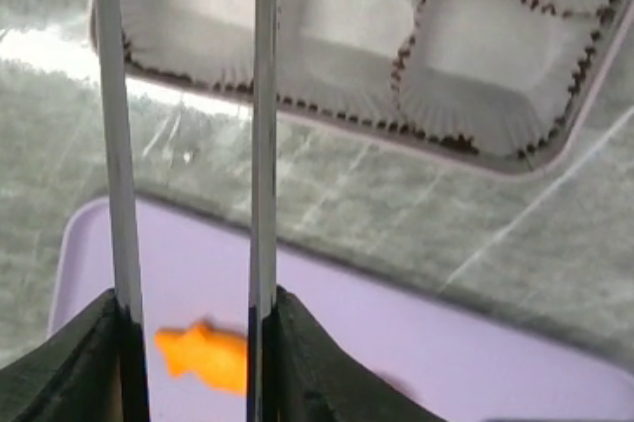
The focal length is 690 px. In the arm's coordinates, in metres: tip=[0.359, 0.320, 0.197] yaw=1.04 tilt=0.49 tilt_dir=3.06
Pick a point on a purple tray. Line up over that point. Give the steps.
Purple tray: at (475, 370)
Where the gripper would land: (289, 127)
Error right in the image: about 0.093 m
Error up in the image: about -0.138 m
Image right, in the arm's axes = (cos(yaw), sin(yaw)) = (cos(1.04), sin(1.04)) = (0.506, 0.862)
Image up, in the arm's axes = (-sin(yaw), cos(yaw)) = (-0.862, 0.506)
Move = error right * image right + error up * image up = 0.093 * (0.506, 0.862) + (-0.138) * (-0.862, 0.506) = (0.166, 0.010) m
Goal = tip + move = (0.359, 0.320) + (0.166, 0.010) = (0.525, 0.330) m
Length of the move = sqrt(0.166^2 + 0.010^2) = 0.166 m
Lined up before moving (within 0.02 m)? 0.166 >= 0.02, so no
